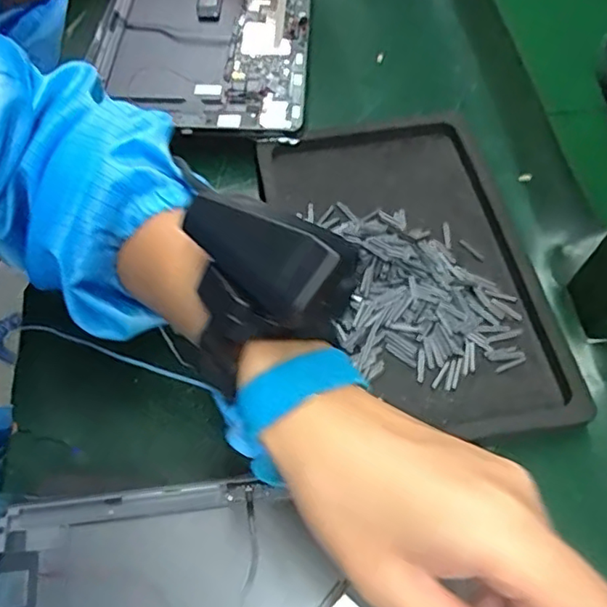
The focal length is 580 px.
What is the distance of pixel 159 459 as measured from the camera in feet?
1.076

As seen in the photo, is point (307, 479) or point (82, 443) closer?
point (307, 479)

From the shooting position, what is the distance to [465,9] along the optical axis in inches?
21.83

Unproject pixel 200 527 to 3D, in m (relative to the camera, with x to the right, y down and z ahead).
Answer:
(-0.052, 0.114, 0.282)

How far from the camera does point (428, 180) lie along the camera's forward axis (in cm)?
42.8

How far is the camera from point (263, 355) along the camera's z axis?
0.725 feet

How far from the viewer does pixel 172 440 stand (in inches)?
13.10

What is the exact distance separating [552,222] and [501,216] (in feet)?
0.128

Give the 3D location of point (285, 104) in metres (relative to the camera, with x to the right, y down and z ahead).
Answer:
(-0.014, -0.147, 0.448)

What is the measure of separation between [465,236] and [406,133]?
3.90 inches

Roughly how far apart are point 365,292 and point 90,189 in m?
0.177

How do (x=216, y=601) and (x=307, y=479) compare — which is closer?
(x=307, y=479)

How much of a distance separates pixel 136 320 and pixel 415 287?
6.83 inches

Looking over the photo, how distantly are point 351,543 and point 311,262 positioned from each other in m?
0.094

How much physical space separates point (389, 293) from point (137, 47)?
1.037 feet

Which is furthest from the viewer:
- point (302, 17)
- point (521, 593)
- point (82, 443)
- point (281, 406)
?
point (302, 17)

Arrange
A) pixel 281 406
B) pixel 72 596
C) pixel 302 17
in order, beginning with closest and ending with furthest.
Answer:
pixel 281 406 < pixel 72 596 < pixel 302 17

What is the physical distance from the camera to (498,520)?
0.167 m

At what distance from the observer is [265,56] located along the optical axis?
1.567 ft

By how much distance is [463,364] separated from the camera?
0.349m

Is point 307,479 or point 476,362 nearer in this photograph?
point 307,479

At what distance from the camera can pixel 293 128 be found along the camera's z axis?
43.9 cm

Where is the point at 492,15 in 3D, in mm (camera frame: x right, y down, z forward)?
(167, -255, 555)
